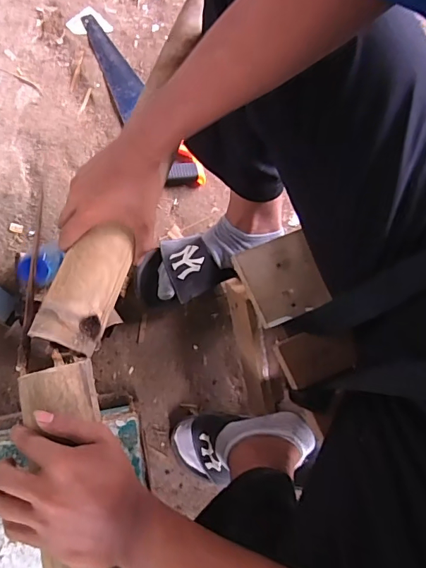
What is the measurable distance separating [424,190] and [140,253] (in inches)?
10.96

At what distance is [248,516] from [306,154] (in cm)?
41.3

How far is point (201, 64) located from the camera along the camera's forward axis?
369 millimetres

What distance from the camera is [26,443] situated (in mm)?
357

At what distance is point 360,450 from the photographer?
0.448 metres

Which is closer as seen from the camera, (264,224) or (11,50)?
(264,224)

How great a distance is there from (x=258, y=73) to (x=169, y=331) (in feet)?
1.705

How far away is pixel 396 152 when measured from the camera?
449 millimetres

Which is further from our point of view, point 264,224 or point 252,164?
point 264,224

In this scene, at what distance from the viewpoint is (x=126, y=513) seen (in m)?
0.359

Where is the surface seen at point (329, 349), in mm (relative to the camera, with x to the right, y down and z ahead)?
(130, 75, 579)

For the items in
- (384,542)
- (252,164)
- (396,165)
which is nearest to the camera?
(384,542)

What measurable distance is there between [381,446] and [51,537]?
29.1 cm

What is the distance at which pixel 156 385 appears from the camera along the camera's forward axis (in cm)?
76.9

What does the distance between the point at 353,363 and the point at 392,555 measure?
23.8cm

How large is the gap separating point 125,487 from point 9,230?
0.576 metres

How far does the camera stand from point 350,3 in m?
0.331

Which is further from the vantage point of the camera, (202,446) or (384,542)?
(202,446)

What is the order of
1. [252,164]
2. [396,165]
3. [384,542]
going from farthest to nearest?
[252,164] > [396,165] > [384,542]

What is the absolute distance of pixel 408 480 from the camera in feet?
1.315

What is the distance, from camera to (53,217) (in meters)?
0.769

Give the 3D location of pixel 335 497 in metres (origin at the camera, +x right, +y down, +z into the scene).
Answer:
(0.106, 0.203, 0.471)

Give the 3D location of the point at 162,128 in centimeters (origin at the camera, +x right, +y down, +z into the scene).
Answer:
(-5.2, -15.1, 39.4)
